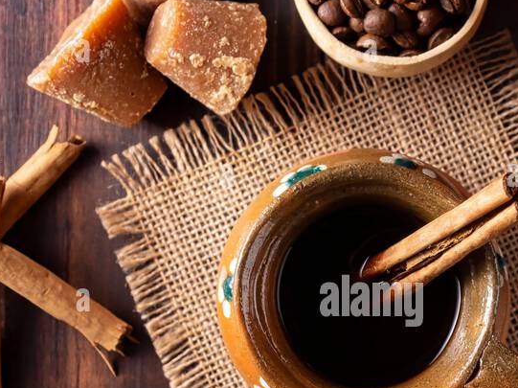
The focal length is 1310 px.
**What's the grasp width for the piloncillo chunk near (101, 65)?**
approximately 1.7 inches

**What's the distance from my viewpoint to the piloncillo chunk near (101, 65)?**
approximately 18.0 inches

